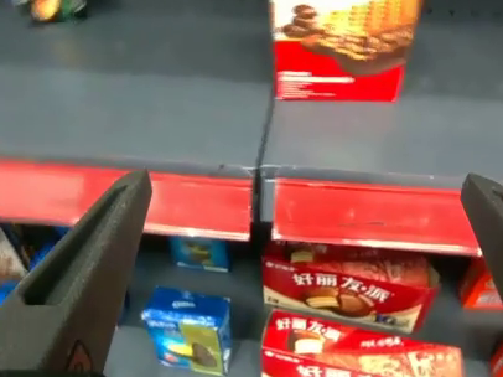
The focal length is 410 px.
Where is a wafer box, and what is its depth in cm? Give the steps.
Position in the image: (345, 14)
Edge pixels: (274, 37), (414, 37)
Span in the image = 414 − 274 = 140 px
Real span ≈ 10.3 cm
Depth = focal length × real span / span in the image = 410 × 10.3 / 140 = 30.2 cm
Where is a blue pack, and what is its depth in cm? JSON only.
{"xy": [185, 315], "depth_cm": 48.5}
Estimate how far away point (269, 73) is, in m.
0.352
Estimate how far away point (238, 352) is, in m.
0.570
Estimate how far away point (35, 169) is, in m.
0.272
